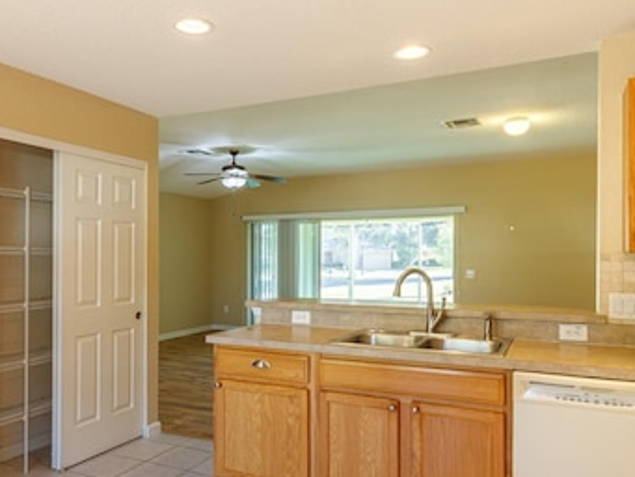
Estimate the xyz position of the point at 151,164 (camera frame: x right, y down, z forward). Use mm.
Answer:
(-1238, -542, 3943)

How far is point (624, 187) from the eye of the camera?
8.68 ft

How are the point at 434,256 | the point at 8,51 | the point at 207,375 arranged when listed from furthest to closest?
the point at 434,256, the point at 207,375, the point at 8,51

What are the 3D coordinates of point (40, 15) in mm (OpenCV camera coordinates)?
(-1216, -970, 2308)

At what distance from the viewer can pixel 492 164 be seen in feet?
24.0

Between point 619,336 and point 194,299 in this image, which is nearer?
point 619,336

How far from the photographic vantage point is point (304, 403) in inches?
106

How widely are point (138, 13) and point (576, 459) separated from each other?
2.56 m

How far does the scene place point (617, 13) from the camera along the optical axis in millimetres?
2444

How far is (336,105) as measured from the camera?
437 cm

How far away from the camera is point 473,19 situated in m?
2.46

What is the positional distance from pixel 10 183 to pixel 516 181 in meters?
5.93

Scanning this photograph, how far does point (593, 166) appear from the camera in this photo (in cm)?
693

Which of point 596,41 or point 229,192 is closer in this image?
point 596,41

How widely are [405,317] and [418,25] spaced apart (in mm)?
1500

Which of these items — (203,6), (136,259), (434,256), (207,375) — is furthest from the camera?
(434,256)

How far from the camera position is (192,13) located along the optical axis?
2.34m

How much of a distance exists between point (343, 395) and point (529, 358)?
851mm

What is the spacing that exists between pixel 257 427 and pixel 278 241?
6189mm

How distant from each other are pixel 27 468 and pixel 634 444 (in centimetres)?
326

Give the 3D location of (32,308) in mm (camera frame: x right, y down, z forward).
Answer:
(-1949, 477, 3540)

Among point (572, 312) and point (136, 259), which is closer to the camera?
point (572, 312)

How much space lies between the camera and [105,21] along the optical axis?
2.39m
